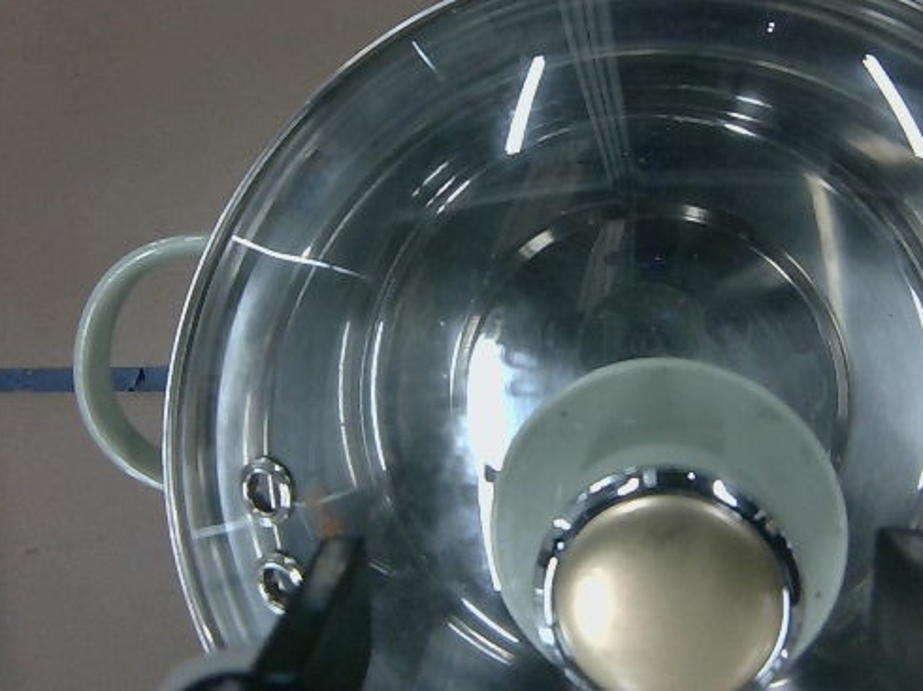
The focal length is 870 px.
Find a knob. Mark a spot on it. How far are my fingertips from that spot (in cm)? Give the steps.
Where the fingertips would meet: at (616, 560), depth ≈ 16.0 cm
Knob: at (677, 597), depth ≈ 14.2 cm
Ahead = object depth − fingertip depth = 14.2 − 16.0 = -1.8 cm
Right of the fingertips ≈ 0.9 cm
Down from the fingertips ≈ 0.0 cm
Distance = √(ahead² + right² + down²) = √((-1.8)² + 0.9² + 0.0²) = 2.0 cm
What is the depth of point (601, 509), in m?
0.145
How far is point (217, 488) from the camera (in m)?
0.216
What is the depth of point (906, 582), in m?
0.133
